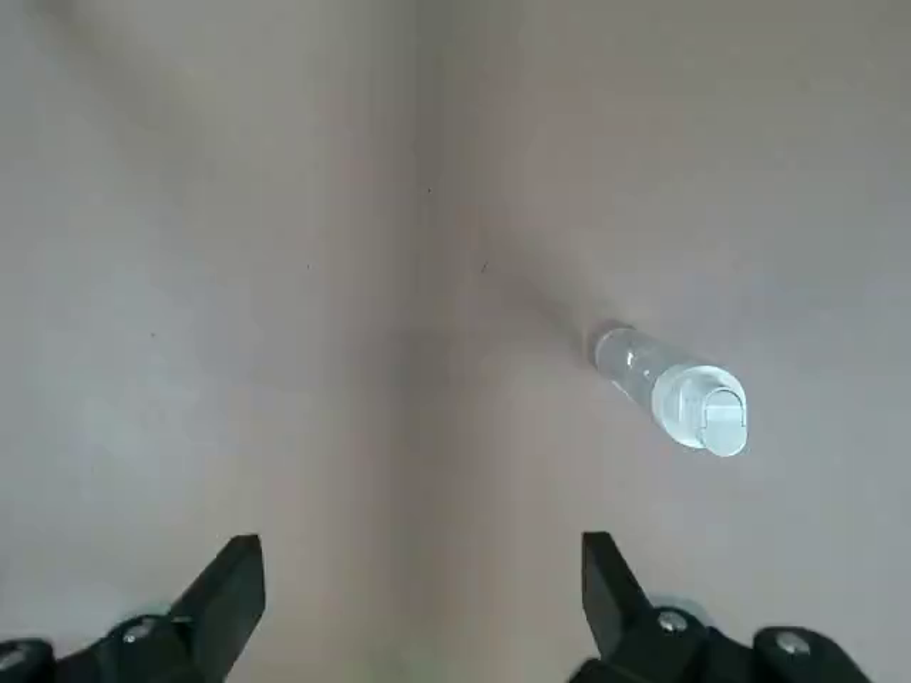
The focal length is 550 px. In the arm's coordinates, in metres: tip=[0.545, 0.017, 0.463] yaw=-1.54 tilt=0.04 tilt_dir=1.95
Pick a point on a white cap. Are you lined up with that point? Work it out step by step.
White cap: at (698, 399)
Where the gripper would land: (468, 339)
Error right in the image ≈ 0.160 m
Error up in the image ≈ -0.012 m
Image right, in the arm's axes = (cos(yaw), sin(yaw)) = (cos(-1.54), sin(-1.54)) = (0.031, -1.000)
Image up, in the arm's axes = (-sin(yaw), cos(yaw)) = (1.000, 0.031)
Move = error right × image right + error up × image up = 0.160 × (0.031, -1.000) + (-0.012) × (1.000, 0.031) = (-0.007, -0.160) m
Goal = tip + move = (0.545, 0.017) + (-0.007, -0.160) = (0.538, -0.143) m
Length of the move = √((-0.007)² + (-0.160)²) = 0.160 m
Lined up (within 0.02 m)? 0.160 ≥ 0.02, so no
